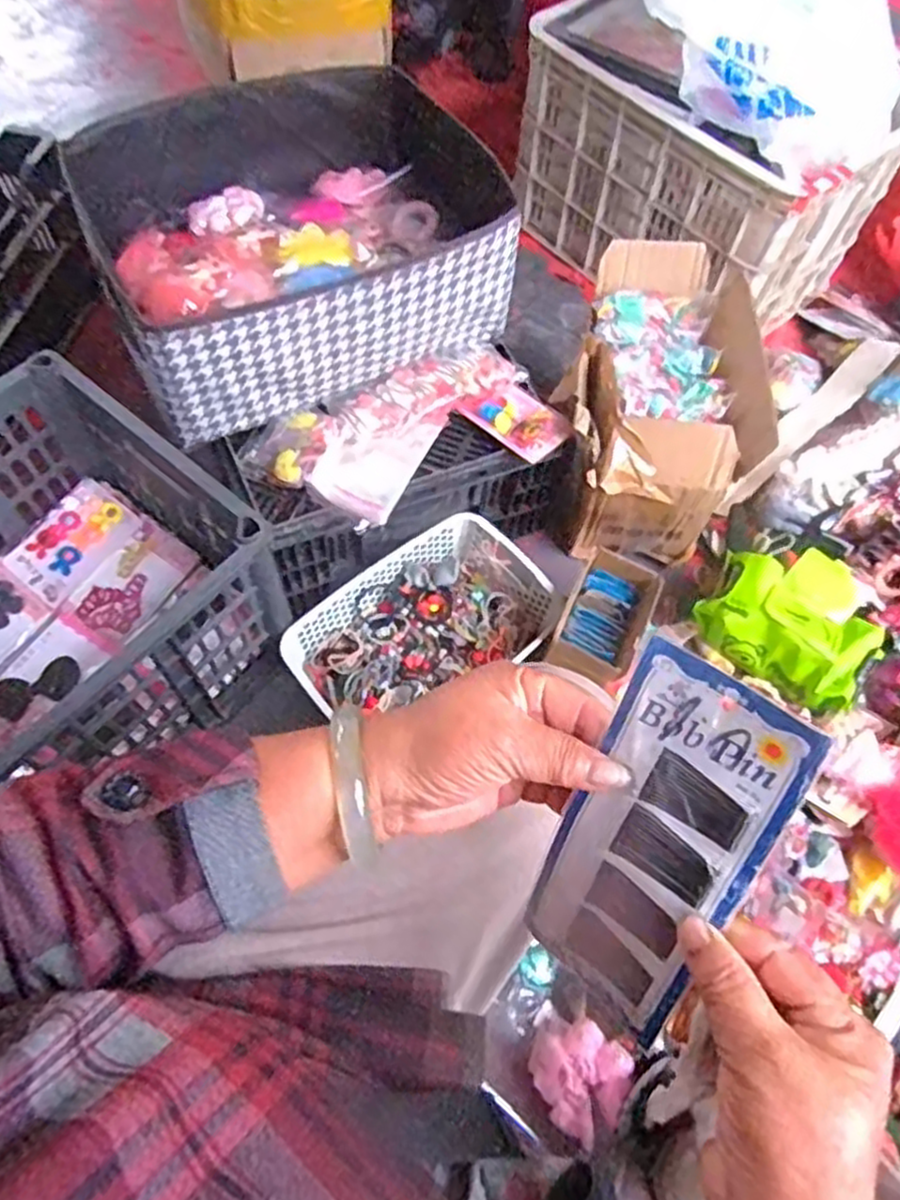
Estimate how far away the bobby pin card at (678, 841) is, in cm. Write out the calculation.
Edges: (745, 686), (574, 974)
True size ≈ 14.4 cm
Size in the image = √((745 - 574)² + (974 - 686)²) = 335 px
Focal length ≈ 750 px
Depth = focal length · true size / size in the image = 750 · 14.4 / 335 = 32.2 cm
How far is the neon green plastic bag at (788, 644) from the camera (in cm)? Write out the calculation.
Edges: (694, 605), (852, 704)
True size ≈ 22.5 cm
Size in the image = √((852 - 694)² + (704 - 605)²) = 186 px
Depth = focal length · true size / size in the image = 750 · 22.5 / 186 = 90.7 cm
